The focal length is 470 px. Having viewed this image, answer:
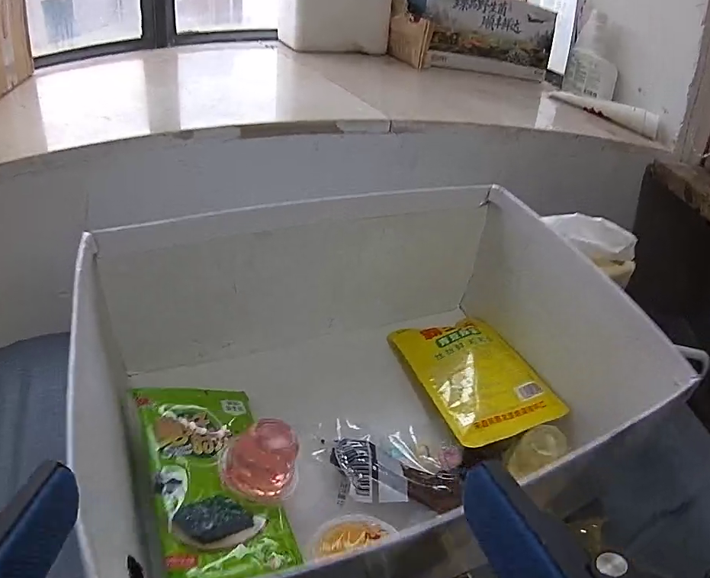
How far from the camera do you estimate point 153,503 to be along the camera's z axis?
199mm

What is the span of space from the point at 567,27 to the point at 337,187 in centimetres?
70.1

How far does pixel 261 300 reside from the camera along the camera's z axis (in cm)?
30.3

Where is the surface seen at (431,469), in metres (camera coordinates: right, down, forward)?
(0.047, 0.103, 0.256)

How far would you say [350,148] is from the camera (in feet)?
1.34

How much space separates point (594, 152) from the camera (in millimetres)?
538

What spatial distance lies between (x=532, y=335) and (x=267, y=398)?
0.633 ft

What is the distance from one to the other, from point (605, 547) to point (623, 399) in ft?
0.31

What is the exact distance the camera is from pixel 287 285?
30.5 centimetres

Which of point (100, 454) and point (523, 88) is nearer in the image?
point (100, 454)

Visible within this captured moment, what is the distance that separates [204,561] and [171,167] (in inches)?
11.60

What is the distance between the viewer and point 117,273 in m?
0.25

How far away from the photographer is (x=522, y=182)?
51.4 centimetres

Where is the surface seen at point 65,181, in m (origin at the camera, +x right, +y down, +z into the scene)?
(-0.226, -0.092, 0.316)

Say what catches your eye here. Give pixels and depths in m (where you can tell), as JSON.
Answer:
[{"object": "pink jelly cup", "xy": [263, 461], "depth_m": 0.239}, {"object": "green seaweed packet", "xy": [206, 486], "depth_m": 0.216}, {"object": "yellow pouch", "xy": [477, 379], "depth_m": 0.308}, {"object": "window sill", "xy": [206, 91]}, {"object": "clear-wrapped snack", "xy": [359, 464]}, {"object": "white box", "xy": [99, 412]}]

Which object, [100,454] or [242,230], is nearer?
[100,454]

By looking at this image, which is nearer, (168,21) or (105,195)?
(105,195)

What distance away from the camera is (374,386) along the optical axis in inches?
12.58
